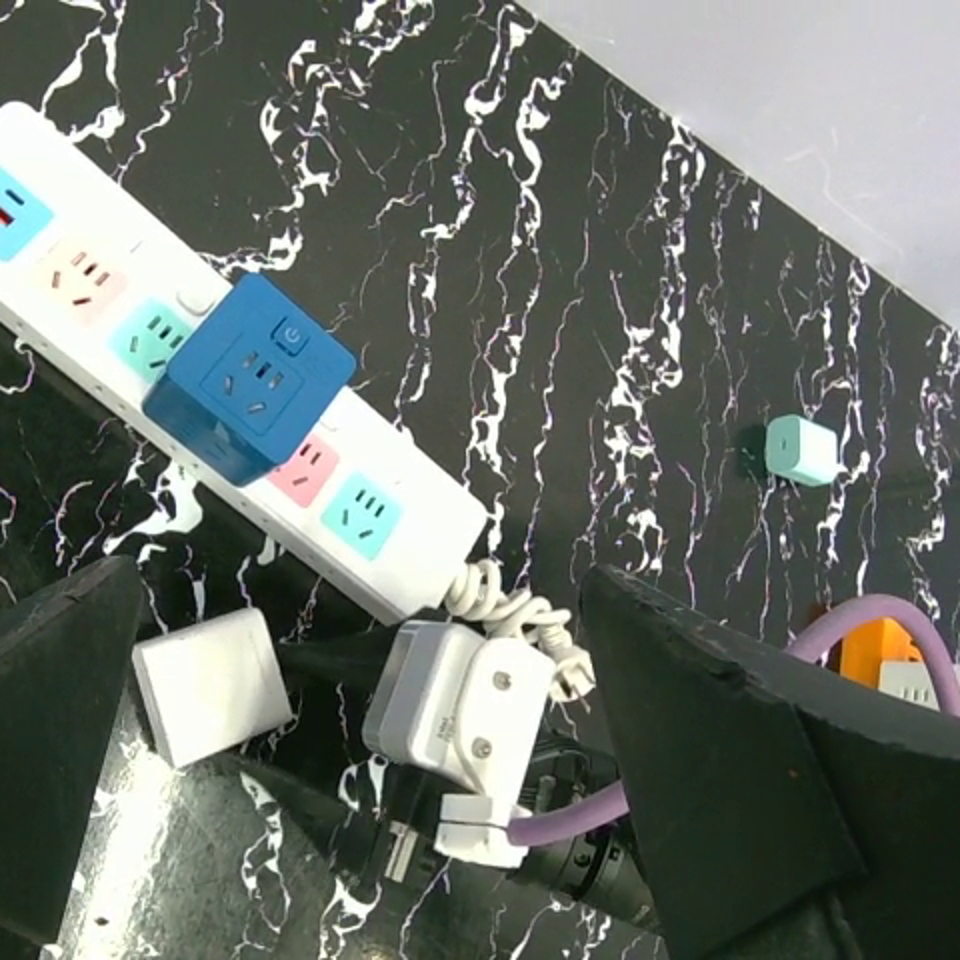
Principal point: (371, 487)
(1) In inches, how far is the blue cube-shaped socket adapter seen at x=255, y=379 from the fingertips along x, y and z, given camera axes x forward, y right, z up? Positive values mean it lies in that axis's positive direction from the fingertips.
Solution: 6.1, -1.7, 2.4
